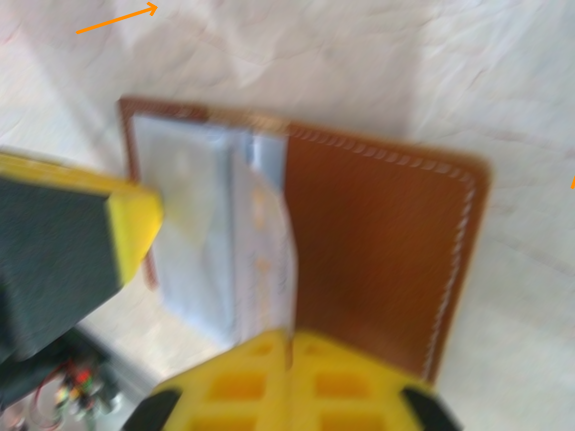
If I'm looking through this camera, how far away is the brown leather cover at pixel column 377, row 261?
about 10 cm
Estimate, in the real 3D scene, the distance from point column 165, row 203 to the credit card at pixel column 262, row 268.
about 7 cm
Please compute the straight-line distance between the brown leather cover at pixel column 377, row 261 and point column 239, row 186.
about 5 cm
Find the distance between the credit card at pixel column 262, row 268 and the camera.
about 11 cm
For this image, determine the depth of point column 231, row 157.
about 12 cm
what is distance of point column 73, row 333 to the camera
about 33 cm
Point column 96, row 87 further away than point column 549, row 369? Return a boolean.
true
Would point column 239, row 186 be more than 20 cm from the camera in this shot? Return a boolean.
false
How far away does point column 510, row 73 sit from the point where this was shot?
about 8 cm
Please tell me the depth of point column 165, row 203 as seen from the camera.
about 15 cm
